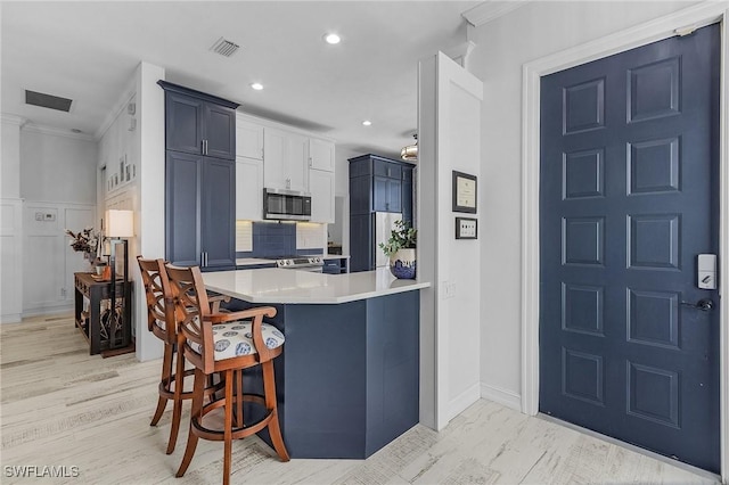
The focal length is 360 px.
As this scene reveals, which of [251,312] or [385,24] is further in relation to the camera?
[385,24]

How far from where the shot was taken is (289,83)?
410 centimetres

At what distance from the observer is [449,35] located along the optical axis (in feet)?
10.1

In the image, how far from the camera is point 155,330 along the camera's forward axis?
7.47ft

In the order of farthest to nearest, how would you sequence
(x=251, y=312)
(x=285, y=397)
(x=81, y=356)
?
(x=81, y=356) > (x=285, y=397) > (x=251, y=312)

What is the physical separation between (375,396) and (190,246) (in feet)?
9.38

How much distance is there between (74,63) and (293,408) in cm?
400

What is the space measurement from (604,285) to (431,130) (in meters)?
1.44

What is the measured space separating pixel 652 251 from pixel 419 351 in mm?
1467

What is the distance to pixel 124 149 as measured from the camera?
171 inches

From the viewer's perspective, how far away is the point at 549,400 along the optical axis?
2461 mm

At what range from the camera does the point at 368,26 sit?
9.78ft

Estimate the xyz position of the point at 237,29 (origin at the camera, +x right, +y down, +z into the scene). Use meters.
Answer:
(-1.06, -1.78, 3.01)

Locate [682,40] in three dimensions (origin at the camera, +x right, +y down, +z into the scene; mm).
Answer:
(1715, -1089, 1949)

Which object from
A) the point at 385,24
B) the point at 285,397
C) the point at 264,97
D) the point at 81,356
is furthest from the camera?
the point at 264,97

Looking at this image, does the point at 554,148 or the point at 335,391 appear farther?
the point at 554,148

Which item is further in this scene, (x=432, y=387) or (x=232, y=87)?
(x=232, y=87)

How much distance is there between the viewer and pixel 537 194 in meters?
2.49

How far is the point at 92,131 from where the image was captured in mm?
5770

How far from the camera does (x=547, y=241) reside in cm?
247

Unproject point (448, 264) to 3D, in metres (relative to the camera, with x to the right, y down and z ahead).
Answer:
(0.55, 0.15, 2.40)

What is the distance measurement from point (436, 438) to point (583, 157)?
78.1 inches

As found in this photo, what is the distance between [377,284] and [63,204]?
6.20 metres
